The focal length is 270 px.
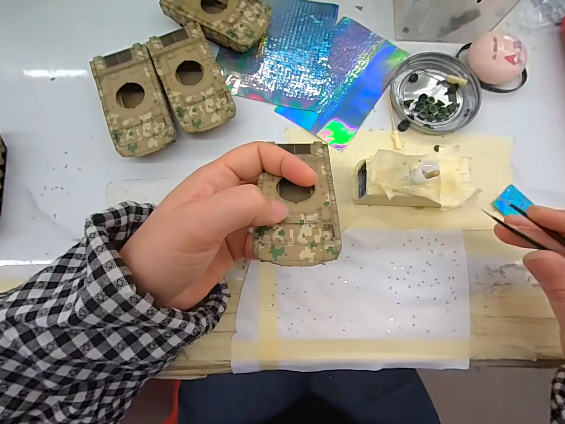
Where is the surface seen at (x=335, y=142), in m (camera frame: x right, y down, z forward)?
(0.048, -0.063, 0.244)

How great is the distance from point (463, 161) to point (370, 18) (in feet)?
0.572

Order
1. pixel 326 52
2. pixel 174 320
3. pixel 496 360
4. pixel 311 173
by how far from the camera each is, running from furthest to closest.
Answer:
pixel 326 52 > pixel 496 360 > pixel 311 173 > pixel 174 320

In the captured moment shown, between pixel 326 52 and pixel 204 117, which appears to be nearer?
pixel 204 117

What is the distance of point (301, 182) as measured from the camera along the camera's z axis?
16.6cm

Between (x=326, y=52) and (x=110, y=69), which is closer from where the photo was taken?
(x=110, y=69)

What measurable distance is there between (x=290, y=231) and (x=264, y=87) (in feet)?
0.541

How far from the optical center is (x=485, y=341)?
21.2 centimetres

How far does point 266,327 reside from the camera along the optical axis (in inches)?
8.33

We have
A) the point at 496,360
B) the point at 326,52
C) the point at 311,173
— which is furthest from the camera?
the point at 326,52

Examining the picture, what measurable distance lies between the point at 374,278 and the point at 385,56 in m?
0.209

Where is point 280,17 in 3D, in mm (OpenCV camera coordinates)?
(-2, -196, 271)

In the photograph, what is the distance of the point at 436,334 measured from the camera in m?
0.211

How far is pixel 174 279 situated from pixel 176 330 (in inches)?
1.04

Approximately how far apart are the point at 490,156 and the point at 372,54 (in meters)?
0.144

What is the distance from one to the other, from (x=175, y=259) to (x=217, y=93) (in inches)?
6.31

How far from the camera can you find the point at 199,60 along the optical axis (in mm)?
234

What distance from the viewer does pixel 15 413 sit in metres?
0.138

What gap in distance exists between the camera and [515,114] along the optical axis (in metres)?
0.251

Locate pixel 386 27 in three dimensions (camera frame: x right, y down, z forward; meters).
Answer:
(0.103, -0.183, 0.267)

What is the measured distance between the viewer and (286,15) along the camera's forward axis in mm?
272

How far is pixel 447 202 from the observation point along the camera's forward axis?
0.198m
